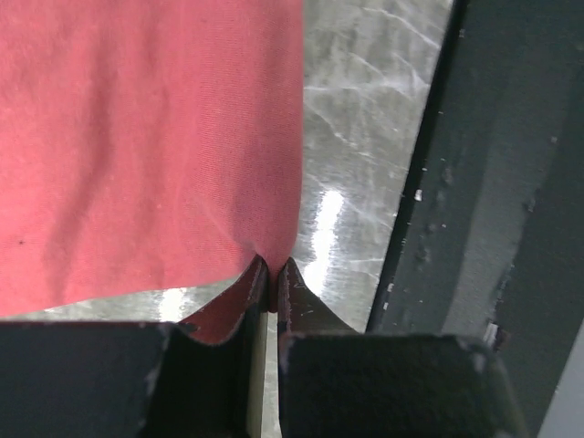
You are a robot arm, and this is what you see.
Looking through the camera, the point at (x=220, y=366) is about 1.8 inches away.
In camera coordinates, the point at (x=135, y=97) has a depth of 6.3 inches.
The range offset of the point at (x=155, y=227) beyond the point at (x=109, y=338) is 5.6 inches.
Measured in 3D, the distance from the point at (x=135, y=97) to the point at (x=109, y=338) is 6.1 inches.
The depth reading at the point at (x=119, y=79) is 6.2 inches.
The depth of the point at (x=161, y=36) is 6.1 inches.
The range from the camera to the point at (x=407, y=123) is 7.0 inches.
